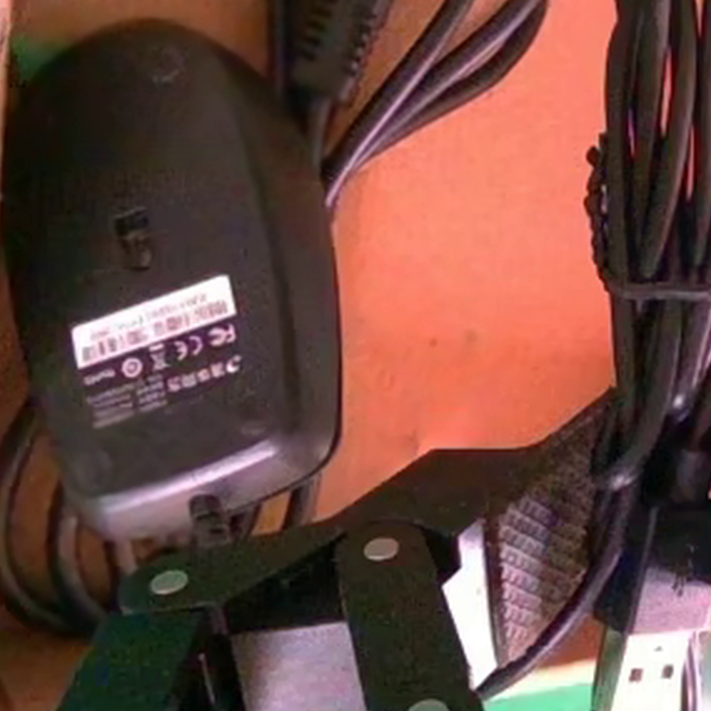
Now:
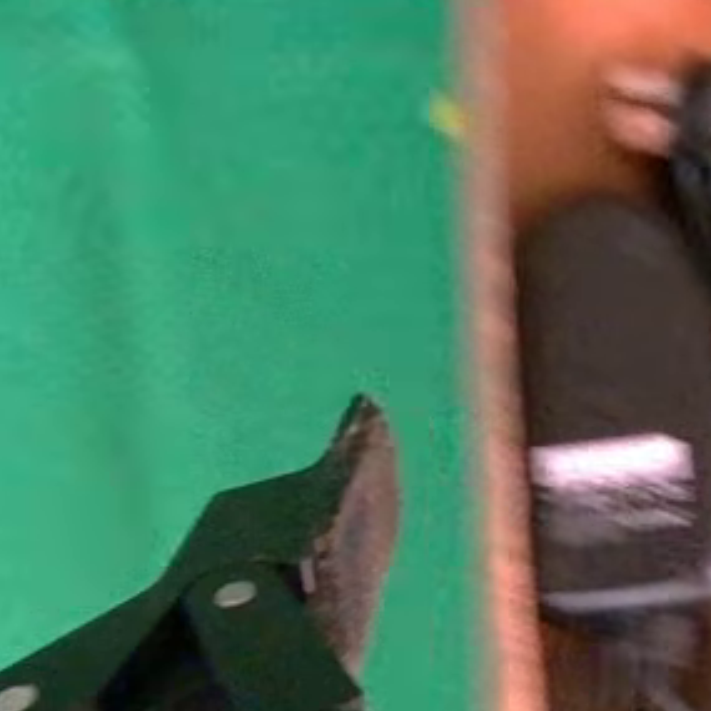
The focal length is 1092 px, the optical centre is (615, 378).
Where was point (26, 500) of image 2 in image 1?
out of view
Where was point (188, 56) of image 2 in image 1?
out of view
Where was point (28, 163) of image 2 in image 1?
out of view
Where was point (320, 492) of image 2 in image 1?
on the gripper
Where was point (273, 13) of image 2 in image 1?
out of view
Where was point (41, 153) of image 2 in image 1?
out of view
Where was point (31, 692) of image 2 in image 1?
on the gripper
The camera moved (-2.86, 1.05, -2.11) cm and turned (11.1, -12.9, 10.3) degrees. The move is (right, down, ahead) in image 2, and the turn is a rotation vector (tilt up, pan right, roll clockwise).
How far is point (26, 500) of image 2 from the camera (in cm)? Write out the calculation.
Match in image 1: out of view, so can't triangulate
Depth by eye: about 23.5 cm
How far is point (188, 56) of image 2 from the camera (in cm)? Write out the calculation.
Match in image 1: out of view, so can't triangulate
Depth by eye: about 26.3 cm
